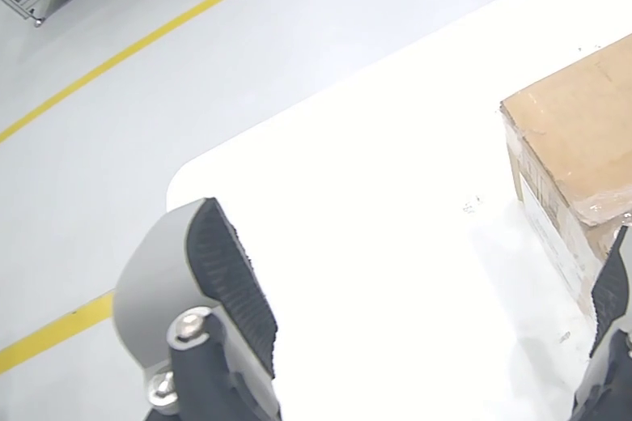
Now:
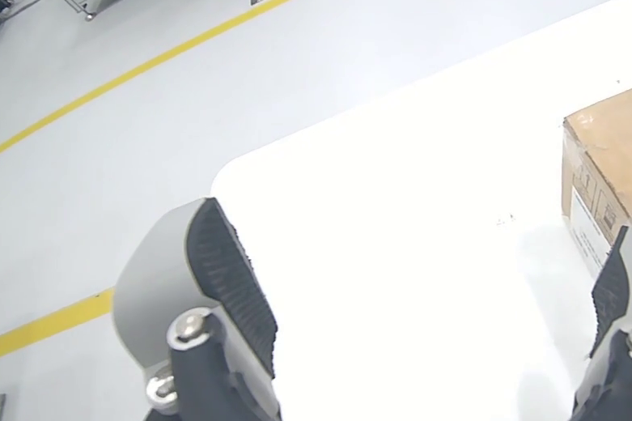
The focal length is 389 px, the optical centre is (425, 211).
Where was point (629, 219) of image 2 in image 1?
[569, 209]
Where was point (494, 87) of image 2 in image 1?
[444, 69]
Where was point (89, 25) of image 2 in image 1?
[38, 31]
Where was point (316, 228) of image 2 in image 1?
[271, 232]
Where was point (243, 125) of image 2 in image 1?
[207, 124]
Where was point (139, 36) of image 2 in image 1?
[91, 38]
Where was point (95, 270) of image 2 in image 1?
[69, 286]
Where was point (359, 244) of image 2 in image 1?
[316, 246]
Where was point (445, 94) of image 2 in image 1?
[395, 80]
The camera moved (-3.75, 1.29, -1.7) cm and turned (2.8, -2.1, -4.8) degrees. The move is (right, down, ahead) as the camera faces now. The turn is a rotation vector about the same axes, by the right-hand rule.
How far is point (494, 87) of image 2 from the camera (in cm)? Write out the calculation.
Match in image 1: (444, 69)
Lens distortion: small
With the camera's turn undone = (444, 69) rotated by (-2.8, 2.1, 4.8) degrees = (469, 92)
Parallax in x = 469 − 494 = -25 px
Pixels from centre = 469 − 425 = 44 px
Depth = (focal length × move right − pixels from centre × move ahead) / parallax = (389 × (-3.75) − 44 × (-1.7)) / (-25) = (-1458.75 − (-74.8)) / (-25) = -1383.95 / (-25) = 55.4 cm
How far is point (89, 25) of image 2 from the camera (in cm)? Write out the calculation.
Match in image 1: (38, 31)
Lens distortion: too large to triangulate
Depth by eye ≈ 268.0 cm
